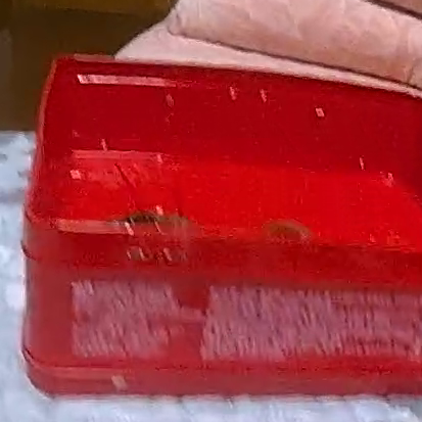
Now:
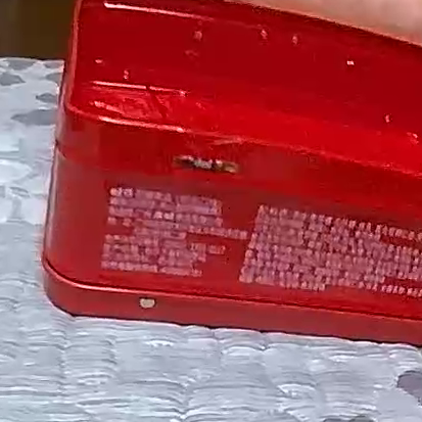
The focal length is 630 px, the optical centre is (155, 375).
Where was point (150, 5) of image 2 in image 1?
[122, 74]
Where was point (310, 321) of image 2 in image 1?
[273, 383]
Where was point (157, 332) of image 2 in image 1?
[130, 407]
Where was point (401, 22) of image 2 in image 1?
[382, 51]
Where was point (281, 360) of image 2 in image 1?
out of view
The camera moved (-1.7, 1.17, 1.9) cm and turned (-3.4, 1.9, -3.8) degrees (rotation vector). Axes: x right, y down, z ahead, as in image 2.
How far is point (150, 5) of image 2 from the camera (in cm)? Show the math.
Same point in image 1: (122, 74)
Lens distortion: too large to triangulate
Estimated depth ≈ 32.5 cm
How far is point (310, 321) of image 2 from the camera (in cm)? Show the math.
Same point in image 1: (273, 383)
Lens distortion: small
With the camera's turn undone = (273, 383) rotated by (3.4, -1.9, 3.8) degrees = (252, 353)
Shift in x = 252 - 310 = -58 px
Pixels from centre = 252 - 155 = 97 px
Depth = (focal length * move right - pixels from centre * move ahead) / shift = (630 * (-1.7) - 97 * 1.9) / (-58) = (-1071 - 184.3) / (-58) = -1255.3 / (-58) = 21.6 cm
